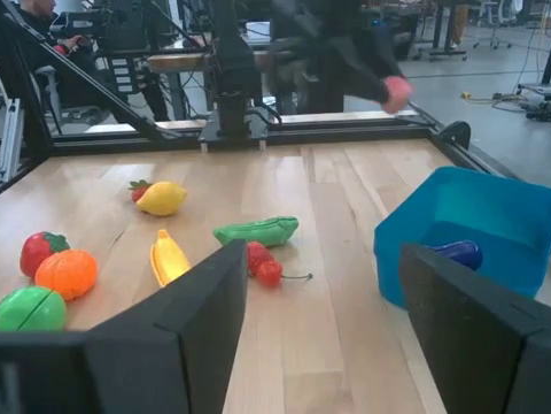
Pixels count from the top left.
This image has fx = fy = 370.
Relative to the camera, the surface at [310, 345] sits at a depth of 30.5 cm.
Comparing the surface at [495, 178] with the surface at [336, 143], the object at greater depth is the surface at [336, 143].
From the surface at [361, 307] to the surface at [203, 355] it is 29.4 cm.
Comparing how far the surface at [203, 355] and the surface at [361, 307] are from the camera, the nearer is the surface at [203, 355].
The direct distance between the surface at [495, 178] and the surface at [103, 284] works out to 42.8 cm.
The range from the camera to the surface at [103, 284] is 38.4 cm.
